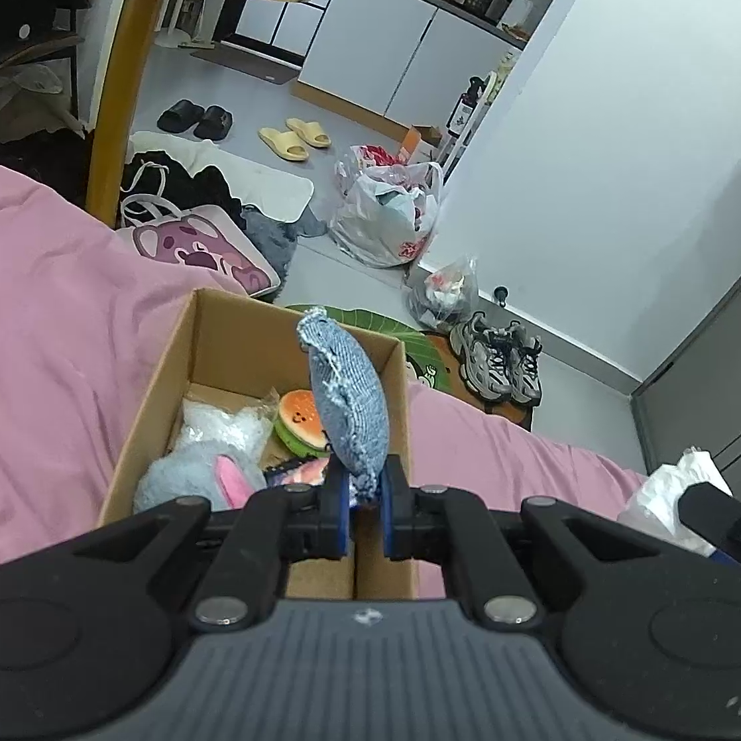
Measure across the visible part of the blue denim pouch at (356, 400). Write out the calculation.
Real size ~ 1.9 cm
Endpoints: (318, 412), (384, 393)
Size in pixels = sqrt((384 - 318)**2 + (412 - 393)**2) = 69 px
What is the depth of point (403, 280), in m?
1.380
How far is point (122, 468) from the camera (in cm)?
20.9
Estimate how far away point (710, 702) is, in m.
0.034
